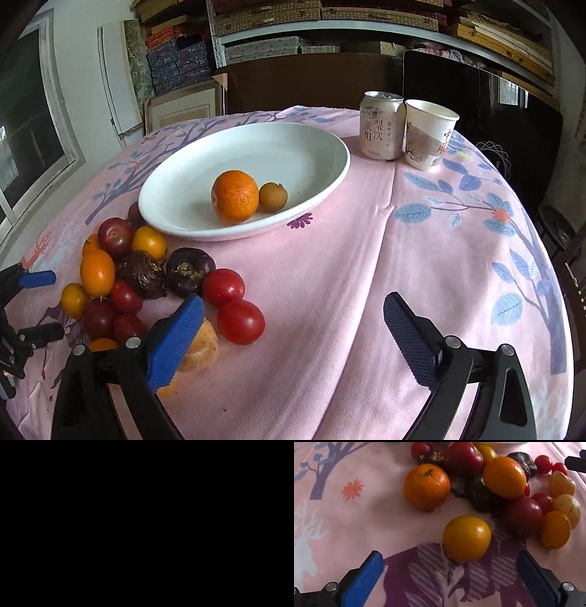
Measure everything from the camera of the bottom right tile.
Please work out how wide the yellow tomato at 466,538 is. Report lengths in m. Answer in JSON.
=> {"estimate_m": 0.04}
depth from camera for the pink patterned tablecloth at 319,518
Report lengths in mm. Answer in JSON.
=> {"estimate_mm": 149}
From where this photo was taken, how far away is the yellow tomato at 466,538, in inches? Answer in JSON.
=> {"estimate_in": 5}
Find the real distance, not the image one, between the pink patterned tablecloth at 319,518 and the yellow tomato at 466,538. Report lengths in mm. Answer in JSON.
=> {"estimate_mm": 171}
